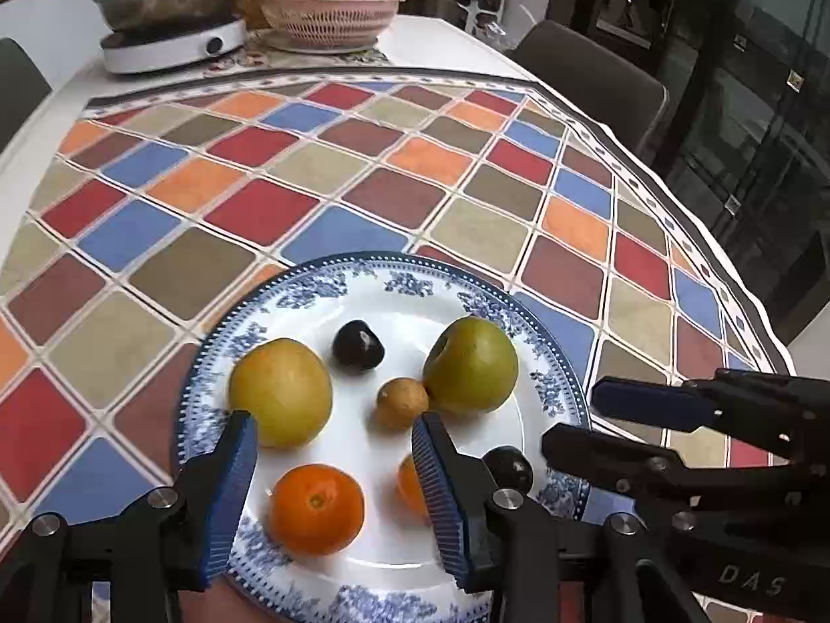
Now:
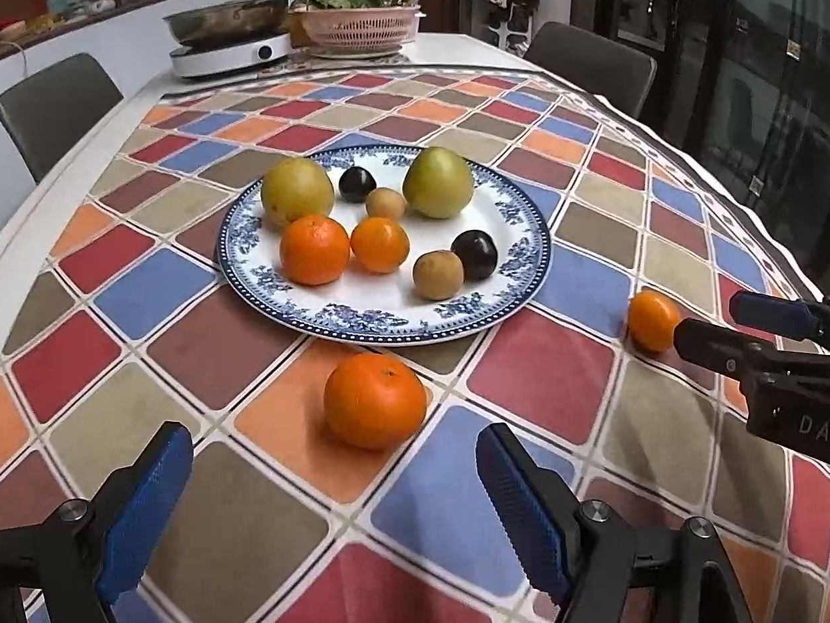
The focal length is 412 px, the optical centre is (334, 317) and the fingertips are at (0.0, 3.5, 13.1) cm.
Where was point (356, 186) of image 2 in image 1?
[358, 355]
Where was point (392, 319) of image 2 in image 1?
[419, 605]
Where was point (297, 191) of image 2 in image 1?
[283, 403]
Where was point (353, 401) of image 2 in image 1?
out of view
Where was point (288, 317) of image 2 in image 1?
[296, 615]
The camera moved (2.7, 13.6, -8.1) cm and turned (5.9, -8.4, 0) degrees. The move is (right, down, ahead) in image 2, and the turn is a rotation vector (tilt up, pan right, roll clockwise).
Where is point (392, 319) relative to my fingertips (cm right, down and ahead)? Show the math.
Match in image 1: (419, 605)
Lens distortion: too large to triangulate
Estimated depth: about 20.3 cm
Right of the camera = (x - centre x) * depth / focal length = (392 - 334) * 20.3 / 412 = 2.9 cm
Down from the camera = (y - centre y) * depth / focal length = (319 - 317) * 20.3 / 412 = 0.1 cm
From the fingertips = (right, down, depth) - fingertips = (2.9, 0.1, 20.3) - (0.0, 3.5, 13.1) = (2.9, -3.4, 7.2) cm
Between the fingers? no
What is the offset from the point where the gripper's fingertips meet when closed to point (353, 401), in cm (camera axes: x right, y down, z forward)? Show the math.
Match in image 1: out of view, so can't triangulate
Estimated depth: about 15.0 cm
Right of the camera = (x - centre x) * depth / focal length = (353 - 334) * 15.0 / 412 = 0.7 cm
Down from the camera = (y - centre y) * depth / focal length = (401 - 317) * 15.0 / 412 = 3.1 cm
From the fingertips = (right, down, depth) - fingertips = (0.7, 3.1, 15.0) - (0.0, 3.5, 13.1) = (0.7, -0.4, 1.9) cm
Between the fingers? no
